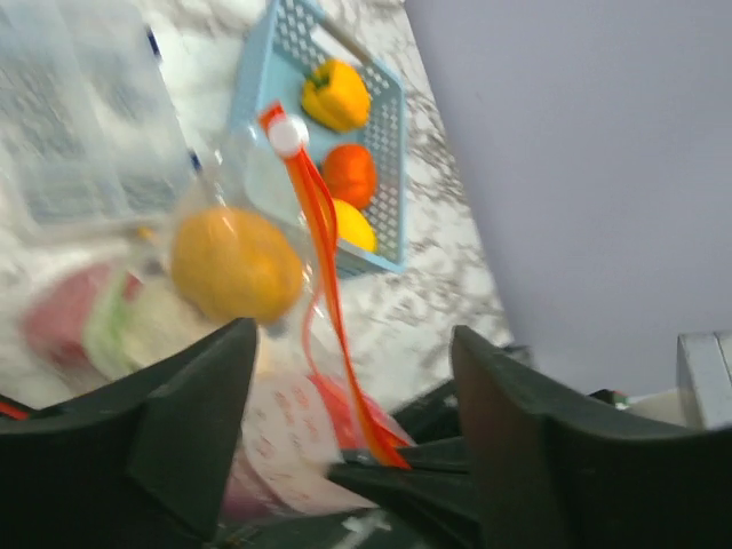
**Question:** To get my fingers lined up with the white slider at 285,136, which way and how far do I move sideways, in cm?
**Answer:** Left 2.6 centimeters

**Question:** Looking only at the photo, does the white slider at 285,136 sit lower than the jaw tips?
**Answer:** No

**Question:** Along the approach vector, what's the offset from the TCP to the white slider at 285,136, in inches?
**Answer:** 2.8 inches

